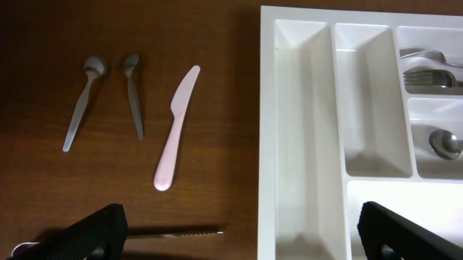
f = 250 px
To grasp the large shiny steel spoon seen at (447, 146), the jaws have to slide right.
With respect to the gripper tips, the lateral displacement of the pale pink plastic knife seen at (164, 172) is 97 millimetres left.
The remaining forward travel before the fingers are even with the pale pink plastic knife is 178 millimetres.
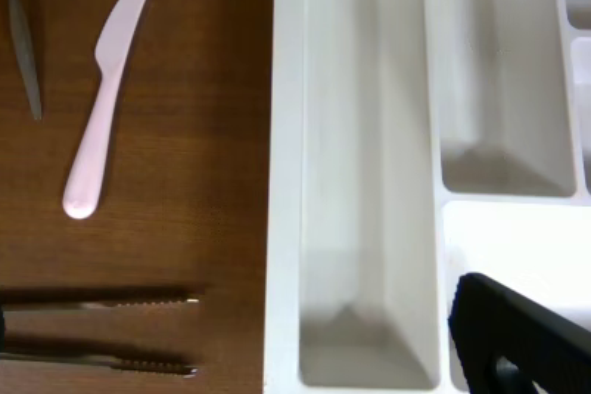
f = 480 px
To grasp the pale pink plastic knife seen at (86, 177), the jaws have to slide left.
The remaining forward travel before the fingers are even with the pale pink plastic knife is 187 millimetres.
